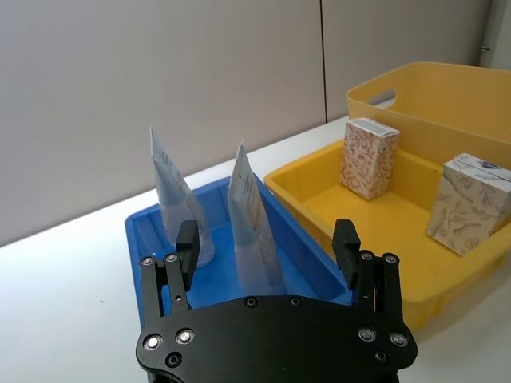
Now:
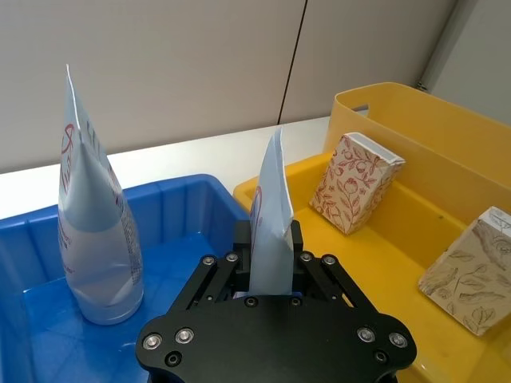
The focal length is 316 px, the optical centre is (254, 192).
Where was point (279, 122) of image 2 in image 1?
[327, 121]
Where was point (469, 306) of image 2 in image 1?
[461, 239]
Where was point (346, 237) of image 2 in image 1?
[368, 202]
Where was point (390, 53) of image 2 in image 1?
[427, 28]
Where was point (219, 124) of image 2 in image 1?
[273, 134]
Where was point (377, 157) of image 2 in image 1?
[371, 134]
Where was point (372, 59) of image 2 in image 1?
[408, 40]
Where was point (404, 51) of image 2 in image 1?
[445, 20]
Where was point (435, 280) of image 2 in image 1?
[434, 223]
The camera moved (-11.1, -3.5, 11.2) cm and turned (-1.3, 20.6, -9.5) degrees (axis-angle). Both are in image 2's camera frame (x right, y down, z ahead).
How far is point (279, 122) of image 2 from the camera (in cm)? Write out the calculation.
In image 1: (327, 121)
Lens distortion: small
Corrected for the turn = (327, 121) rotated by (1.3, -20.6, 9.5) degrees = (224, 119)
Shift in x = 224 - 279 = -55 px
Pixels from centre = 224 - 254 = -30 px
Depth = (focal length * move right - pixels from centre * move ahead) / shift = (316 * (-11.1) - (-30) * 11.2) / (-55) = (-3507.6 - (-336)) / (-55) = -3171.6 / (-55) = 57.7 cm
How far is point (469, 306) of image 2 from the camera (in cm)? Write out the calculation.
In image 1: (461, 239)
Lens distortion: small
Corrected for the turn = (461, 239) rotated by (1.3, -20.6, 9.5) degrees = (317, 246)
Shift in x = 317 - 469 = -152 px
Pixels from centre = 317 - 254 = 63 px
Depth = (focal length * move right - pixels from centre * move ahead) / shift = (316 * (-11.1) - 63 * 11.2) / (-152) = (-3507.6 - 705.6) / (-152) = -4213.2 / (-152) = 27.7 cm
